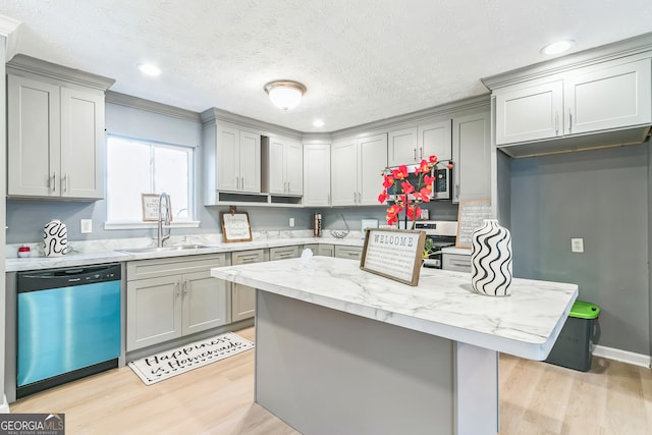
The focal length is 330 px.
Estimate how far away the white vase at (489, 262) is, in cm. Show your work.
Edges: (493, 218), (492, 296)
Physical size ≈ 30.0 cm
Size in the image = √((493 − 492)² + (296 − 218)²) = 78 px
Depth = focal length × physical size / size in the image = 330 × 30.0 / 78 = 126.9 cm
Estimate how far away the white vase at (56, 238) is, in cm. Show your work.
Edges: (55, 219), (55, 256)
Physical size ≈ 30.3 cm
Size in the image = 256 − 219 = 37 px
Depth = focal length × physical size / size in the image = 330 × 30.3 / 37 = 270.2 cm
